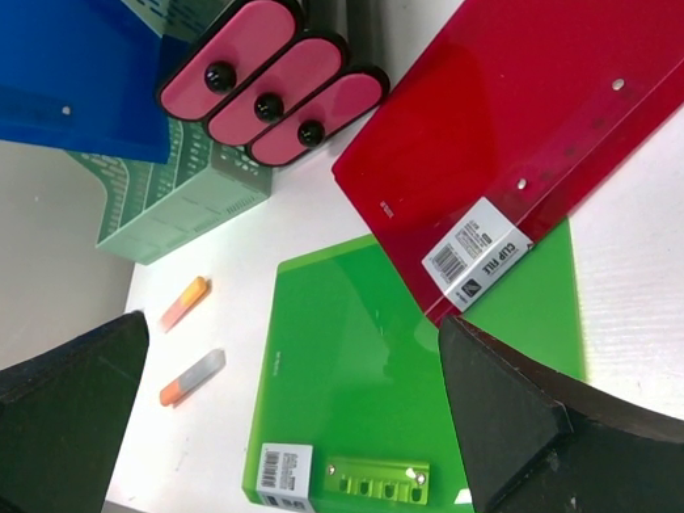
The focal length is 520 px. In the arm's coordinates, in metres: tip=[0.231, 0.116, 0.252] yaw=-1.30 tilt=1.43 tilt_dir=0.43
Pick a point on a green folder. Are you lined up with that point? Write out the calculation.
Green folder: pixel (353, 383)
Where the gripper would land if lowered vertically: (613, 428)
Gap right in the image ≈ -0.194 m
Gap up in the image ≈ 0.061 m
Image right, in the arm's axes = (cos(yaw), sin(yaw)) = (cos(-1.30), sin(-1.30)) = (0.267, -0.964)
Image up, in the arm's axes = (-sin(yaw), cos(yaw)) = (0.964, 0.267)
Move = gap right · image right + gap up · image up = -0.194 · (0.267, -0.964) + 0.061 · (0.964, 0.267) = (0.007, 0.203) m
Goal = tip + move = (0.231, 0.116) + (0.007, 0.203) = (0.238, 0.319) m
Length of the move = √(0.007² + 0.203²) = 0.203 m
Lined up (within 0.02 m)? 0.203 ≥ 0.02, so no
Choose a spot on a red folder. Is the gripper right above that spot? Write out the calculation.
Red folder: pixel (574, 49)
Where the gripper would land if lowered vertically: (613, 428)
Gap right in the image ≈ 0.045 m (measured parallel to the ground, though from here the point appears left of the landing spot)
Gap up in the image ≈ 0.264 m
Image right, in the arm's axes = (cos(yaw), sin(yaw)) = (cos(-1.30), sin(-1.30)) = (0.267, -0.964)
Image up, in the arm's axes = (-sin(yaw), cos(yaw)) = (0.964, 0.267)
Move = gap right · image right + gap up · image up = 0.045 · (0.267, -0.964) + 0.264 · (0.964, 0.267) = (0.267, 0.027) m
Goal = tip + move = (0.231, 0.116) + (0.267, 0.027) = (0.498, 0.143) m
Length of the move = √(0.267² + 0.027²) = 0.268 m
Lined up (within 0.02 m)? 0.268 ≥ 0.02, so no
